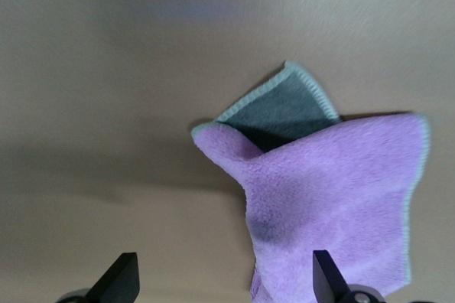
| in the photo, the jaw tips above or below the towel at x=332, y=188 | below |
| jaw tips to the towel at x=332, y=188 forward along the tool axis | 2.4 centimeters |
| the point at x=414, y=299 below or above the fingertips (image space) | below |
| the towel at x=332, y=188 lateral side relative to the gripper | right |
